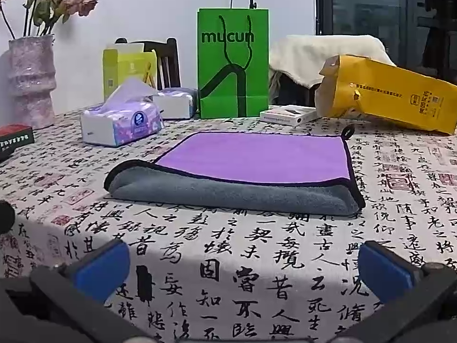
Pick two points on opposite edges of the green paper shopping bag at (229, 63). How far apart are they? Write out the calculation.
Physical size ≈ 17.1 cm
Opposite edges: (197, 63), (268, 63)
Size in pixels = 268 − 197 = 71 px
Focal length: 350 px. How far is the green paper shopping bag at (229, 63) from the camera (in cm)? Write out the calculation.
Depth = focal length × physical size / size in pixels = 350 × 17.1 / 71 = 84.3 cm
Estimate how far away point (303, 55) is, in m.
1.642
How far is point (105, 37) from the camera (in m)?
1.165
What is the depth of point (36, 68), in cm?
74.6
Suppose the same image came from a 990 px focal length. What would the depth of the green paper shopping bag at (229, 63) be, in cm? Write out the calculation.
Depth = focal length × physical size / size in pixels = 990 × 17.1 / 71 = 238.4 cm
